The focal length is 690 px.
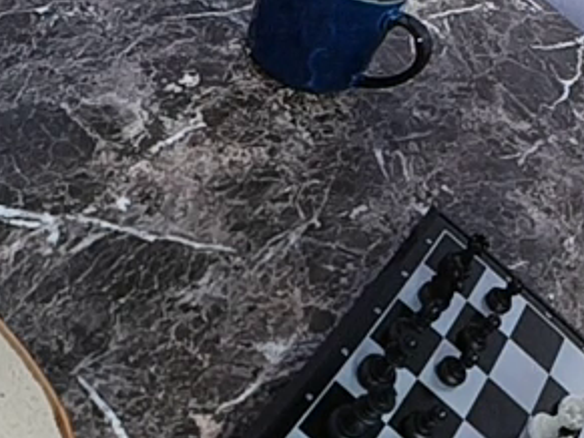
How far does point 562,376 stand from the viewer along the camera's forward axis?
1.195 ft

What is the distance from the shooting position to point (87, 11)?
17.04 inches

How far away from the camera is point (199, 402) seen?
0.301m

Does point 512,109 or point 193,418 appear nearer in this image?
point 193,418

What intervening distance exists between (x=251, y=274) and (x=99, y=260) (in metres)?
0.078

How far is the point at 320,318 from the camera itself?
350 millimetres

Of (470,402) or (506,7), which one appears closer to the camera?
(470,402)

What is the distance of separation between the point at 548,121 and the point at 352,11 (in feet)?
0.766

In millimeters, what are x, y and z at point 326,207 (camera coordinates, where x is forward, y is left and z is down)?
(397, -20, -6)

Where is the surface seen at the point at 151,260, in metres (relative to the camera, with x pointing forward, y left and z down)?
(0.336, 0.069, 0.020)

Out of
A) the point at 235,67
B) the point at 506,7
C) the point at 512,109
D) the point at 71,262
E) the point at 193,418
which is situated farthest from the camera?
the point at 506,7

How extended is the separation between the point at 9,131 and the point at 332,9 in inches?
7.79

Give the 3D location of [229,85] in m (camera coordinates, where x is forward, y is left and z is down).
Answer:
(0.432, 0.038, -0.085)

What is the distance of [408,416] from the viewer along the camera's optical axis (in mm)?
309

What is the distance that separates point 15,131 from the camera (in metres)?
0.355

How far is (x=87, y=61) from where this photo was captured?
40.5 cm

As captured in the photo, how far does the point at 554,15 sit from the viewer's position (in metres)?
0.674

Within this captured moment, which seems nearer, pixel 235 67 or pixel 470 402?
pixel 470 402

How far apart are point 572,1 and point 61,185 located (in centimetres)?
62.6

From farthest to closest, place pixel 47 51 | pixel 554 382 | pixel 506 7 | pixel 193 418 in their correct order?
pixel 506 7, pixel 47 51, pixel 554 382, pixel 193 418

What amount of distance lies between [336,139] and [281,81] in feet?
0.176

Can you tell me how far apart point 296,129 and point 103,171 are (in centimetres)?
12.7

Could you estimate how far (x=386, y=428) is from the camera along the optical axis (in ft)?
1.005
